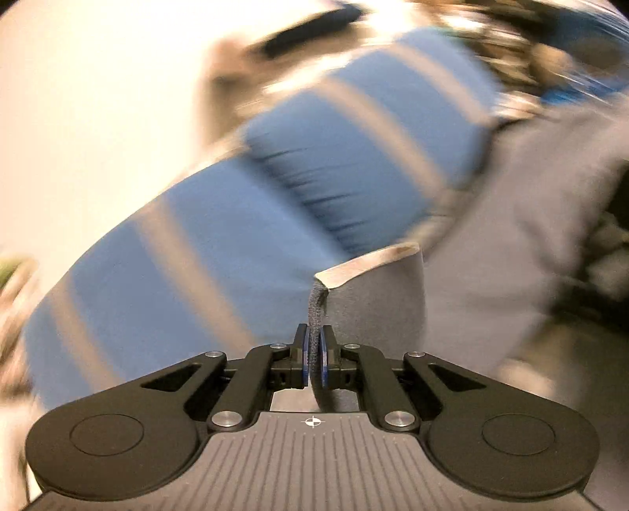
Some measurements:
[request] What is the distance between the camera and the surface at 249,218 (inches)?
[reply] 14.2 in
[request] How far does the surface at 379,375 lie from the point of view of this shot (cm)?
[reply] 8.0 cm
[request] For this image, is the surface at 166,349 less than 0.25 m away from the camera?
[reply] Nope
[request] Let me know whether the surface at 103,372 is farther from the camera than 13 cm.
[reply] Yep
